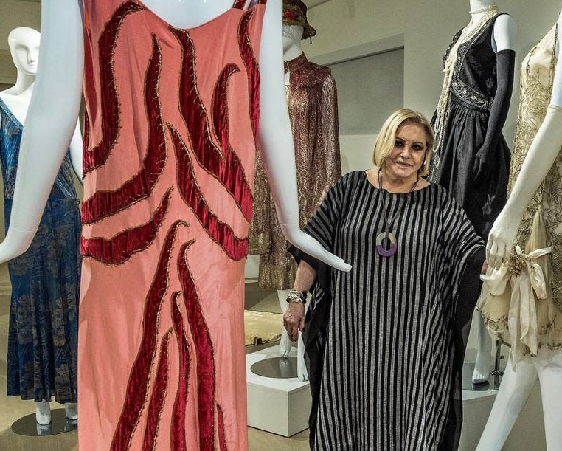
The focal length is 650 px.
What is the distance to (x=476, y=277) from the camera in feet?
6.85

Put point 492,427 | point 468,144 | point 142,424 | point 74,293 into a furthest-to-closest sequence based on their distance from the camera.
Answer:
point 74,293
point 468,144
point 492,427
point 142,424

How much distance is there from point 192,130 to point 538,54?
1116mm

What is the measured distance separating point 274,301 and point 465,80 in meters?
4.11

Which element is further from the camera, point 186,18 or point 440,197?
point 440,197

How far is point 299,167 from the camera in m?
3.51

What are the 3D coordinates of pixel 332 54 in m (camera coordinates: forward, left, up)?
(6.03, -0.48, 1.57)

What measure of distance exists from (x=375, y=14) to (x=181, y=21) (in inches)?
173

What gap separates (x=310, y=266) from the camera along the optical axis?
228 centimetres

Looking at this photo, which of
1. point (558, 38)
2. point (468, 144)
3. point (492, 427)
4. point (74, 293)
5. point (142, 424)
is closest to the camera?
point (142, 424)

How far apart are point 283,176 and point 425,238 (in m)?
0.88

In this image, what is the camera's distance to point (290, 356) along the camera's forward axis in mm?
3752

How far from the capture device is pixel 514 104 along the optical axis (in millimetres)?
3826

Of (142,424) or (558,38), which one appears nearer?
(142,424)

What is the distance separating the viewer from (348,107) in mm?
6223

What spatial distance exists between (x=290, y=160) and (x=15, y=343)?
2256 mm

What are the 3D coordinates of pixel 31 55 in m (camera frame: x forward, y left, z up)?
(3.01, 1.12, 0.76)

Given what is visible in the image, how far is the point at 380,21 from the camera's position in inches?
207

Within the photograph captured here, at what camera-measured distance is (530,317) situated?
6.04 feet

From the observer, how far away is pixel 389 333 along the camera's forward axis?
2212 mm

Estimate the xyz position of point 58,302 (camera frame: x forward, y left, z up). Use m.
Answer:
(3.10, 1.04, -0.36)

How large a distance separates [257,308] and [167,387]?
495cm

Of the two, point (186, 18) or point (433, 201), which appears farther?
point (433, 201)
